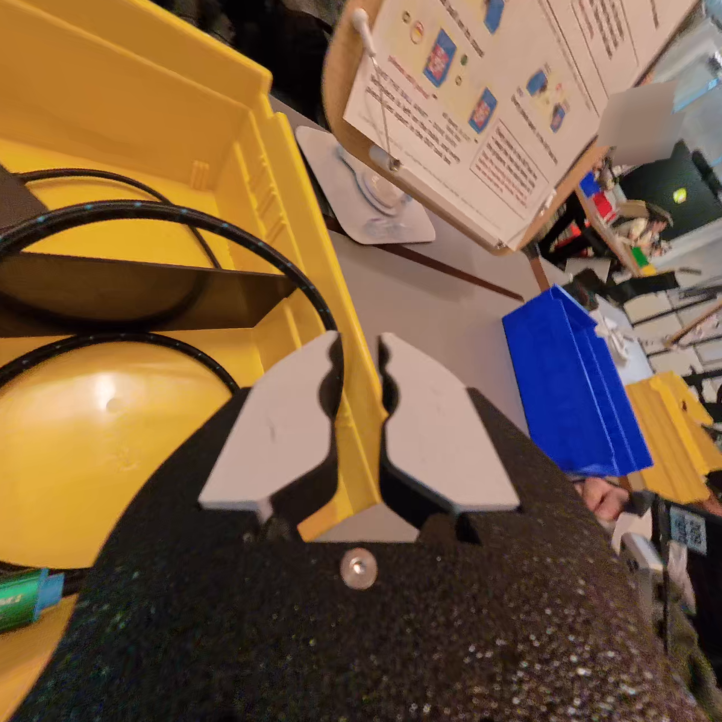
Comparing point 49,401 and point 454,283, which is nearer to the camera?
point 49,401

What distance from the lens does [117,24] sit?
15.8cm

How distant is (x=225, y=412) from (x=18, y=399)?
0.483 feet

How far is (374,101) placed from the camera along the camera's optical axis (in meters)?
0.24

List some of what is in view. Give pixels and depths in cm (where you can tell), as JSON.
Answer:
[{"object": "blue bin", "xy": [566, 390], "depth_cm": 45.2}, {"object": "yellow bin", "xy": [195, 117], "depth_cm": 20.7}, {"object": "black divider", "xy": [137, 289], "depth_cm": 15.2}, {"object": "black braided cable", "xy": [270, 253]}, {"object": "wooden stand", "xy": [341, 81], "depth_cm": 22.7}]

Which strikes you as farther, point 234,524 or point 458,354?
point 458,354

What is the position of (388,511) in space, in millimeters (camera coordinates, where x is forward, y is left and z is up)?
(268, -24, -133)

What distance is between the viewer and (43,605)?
0.12 metres

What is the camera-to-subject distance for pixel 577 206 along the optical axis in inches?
125.94

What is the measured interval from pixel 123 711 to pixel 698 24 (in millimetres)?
9209

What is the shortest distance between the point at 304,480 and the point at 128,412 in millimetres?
161

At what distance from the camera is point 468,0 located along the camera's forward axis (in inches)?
8.78

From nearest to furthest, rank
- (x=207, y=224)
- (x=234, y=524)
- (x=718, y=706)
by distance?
1. (x=234, y=524)
2. (x=207, y=224)
3. (x=718, y=706)

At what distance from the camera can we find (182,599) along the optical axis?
0.04 m

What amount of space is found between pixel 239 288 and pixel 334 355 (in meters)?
0.10

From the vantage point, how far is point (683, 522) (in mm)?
343

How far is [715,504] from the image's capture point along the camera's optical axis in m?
0.76

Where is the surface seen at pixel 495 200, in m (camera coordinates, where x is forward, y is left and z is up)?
(0.345, -0.153, 0.183)
